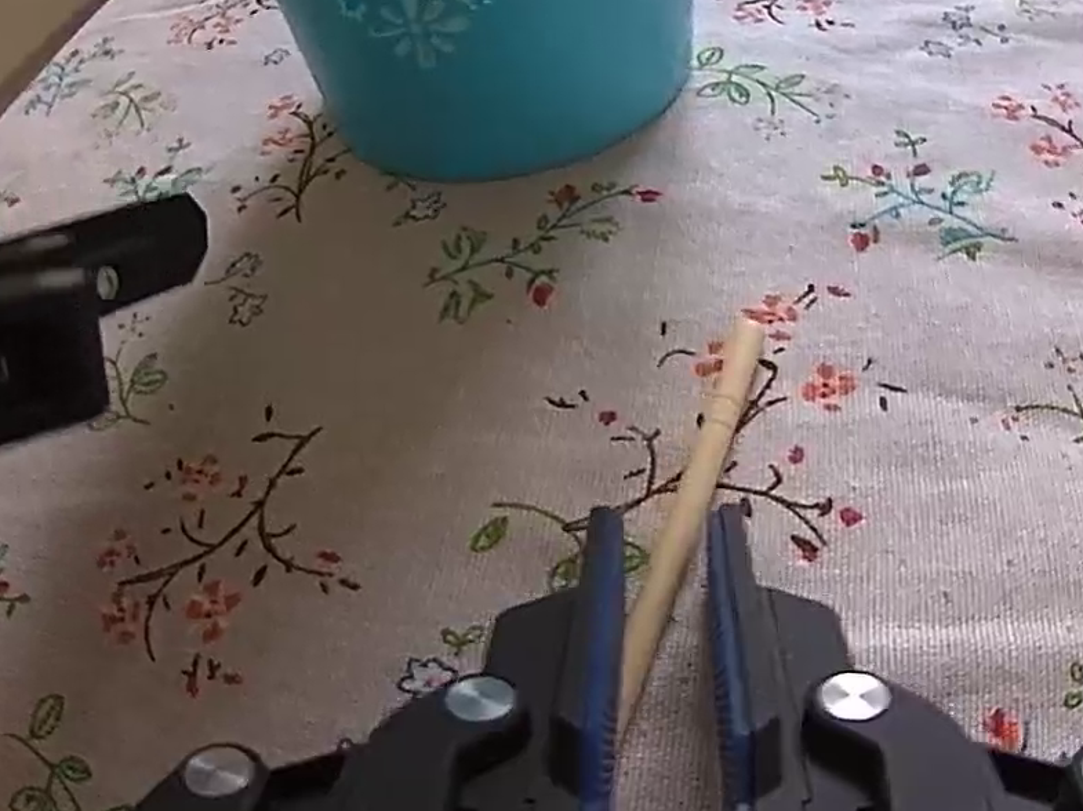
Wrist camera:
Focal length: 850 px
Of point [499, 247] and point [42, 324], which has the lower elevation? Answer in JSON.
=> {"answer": "point [499, 247]"}
